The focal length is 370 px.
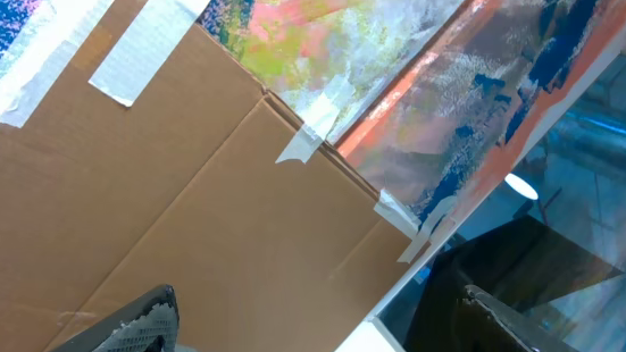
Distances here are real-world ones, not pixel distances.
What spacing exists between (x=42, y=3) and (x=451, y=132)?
0.65m

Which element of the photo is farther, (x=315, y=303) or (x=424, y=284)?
(x=424, y=284)

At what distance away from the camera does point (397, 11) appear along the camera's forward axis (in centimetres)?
53.8

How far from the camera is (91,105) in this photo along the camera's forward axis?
397 millimetres

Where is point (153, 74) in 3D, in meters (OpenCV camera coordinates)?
(-0.179, -0.114, 0.414)

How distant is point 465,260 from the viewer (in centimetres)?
101.2

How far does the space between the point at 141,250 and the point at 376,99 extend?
421 mm

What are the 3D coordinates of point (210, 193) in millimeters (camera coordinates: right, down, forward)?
(-145, 25, 525)

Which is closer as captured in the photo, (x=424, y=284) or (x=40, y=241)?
(x=40, y=241)

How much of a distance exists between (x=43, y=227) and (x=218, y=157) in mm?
221

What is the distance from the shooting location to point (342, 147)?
0.61 metres

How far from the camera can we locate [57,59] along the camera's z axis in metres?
0.37

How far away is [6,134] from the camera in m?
0.37

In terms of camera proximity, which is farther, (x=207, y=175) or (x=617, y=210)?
(x=617, y=210)

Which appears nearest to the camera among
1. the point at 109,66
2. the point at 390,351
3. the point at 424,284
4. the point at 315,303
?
the point at 109,66

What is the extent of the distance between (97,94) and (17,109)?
0.07m

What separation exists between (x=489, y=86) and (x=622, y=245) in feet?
9.96

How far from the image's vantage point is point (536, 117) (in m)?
0.84

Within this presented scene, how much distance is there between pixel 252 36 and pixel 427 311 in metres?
0.78

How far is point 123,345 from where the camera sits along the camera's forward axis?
71mm

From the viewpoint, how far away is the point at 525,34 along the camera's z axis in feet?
2.27

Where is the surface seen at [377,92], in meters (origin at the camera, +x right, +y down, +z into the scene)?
(0.104, -0.134, 0.593)

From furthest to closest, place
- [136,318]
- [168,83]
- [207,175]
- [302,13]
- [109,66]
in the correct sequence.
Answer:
[207,175], [302,13], [168,83], [109,66], [136,318]
